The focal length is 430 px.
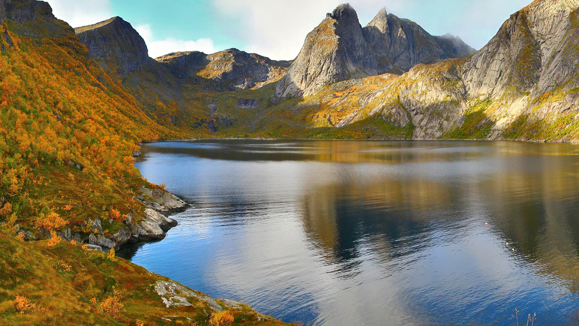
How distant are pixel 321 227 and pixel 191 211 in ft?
80.2

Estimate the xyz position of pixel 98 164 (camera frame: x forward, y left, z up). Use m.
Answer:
(67.78, 28.18, 0.14)

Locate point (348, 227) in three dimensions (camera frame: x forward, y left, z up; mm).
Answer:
(59162, -8446, -8640)

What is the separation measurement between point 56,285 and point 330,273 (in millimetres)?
24572

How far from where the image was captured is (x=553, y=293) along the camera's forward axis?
34263 millimetres

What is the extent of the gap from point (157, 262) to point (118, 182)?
23.5 m

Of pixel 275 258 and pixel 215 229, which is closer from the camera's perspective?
pixel 275 258

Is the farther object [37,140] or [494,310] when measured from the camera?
[37,140]

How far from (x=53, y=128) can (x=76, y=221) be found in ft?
72.9

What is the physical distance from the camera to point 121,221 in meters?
55.1

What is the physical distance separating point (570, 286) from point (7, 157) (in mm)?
54152

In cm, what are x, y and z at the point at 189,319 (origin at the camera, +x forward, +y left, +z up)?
(2928, 625, -994)

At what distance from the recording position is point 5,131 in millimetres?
48333

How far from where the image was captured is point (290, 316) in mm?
34559

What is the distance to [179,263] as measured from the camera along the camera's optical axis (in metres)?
48.4

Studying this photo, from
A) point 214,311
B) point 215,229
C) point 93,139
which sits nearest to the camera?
point 214,311

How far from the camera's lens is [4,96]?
182ft

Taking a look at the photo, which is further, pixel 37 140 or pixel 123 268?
pixel 37 140

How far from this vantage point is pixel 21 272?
24.8 meters

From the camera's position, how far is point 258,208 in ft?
244

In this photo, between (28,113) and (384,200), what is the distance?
181 ft

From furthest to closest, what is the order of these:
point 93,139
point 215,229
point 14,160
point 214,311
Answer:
point 93,139 → point 215,229 → point 14,160 → point 214,311

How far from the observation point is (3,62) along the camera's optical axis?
59350 mm
